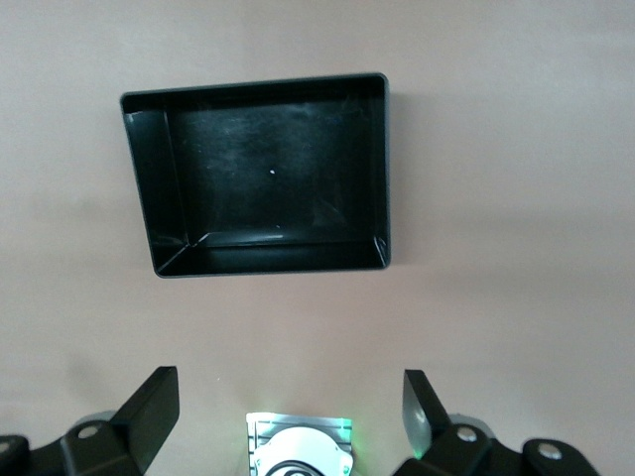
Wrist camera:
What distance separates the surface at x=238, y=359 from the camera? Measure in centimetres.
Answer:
67.8 centimetres from the camera.
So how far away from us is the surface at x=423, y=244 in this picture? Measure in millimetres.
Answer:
About 594 millimetres.
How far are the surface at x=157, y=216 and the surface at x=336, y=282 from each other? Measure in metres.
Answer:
Looks like 0.287 metres.
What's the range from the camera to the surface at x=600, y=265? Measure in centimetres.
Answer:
Depth: 58.5 centimetres.
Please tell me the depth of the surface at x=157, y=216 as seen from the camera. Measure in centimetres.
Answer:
The depth is 53.5 centimetres.
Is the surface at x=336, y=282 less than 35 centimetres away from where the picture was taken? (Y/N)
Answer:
N
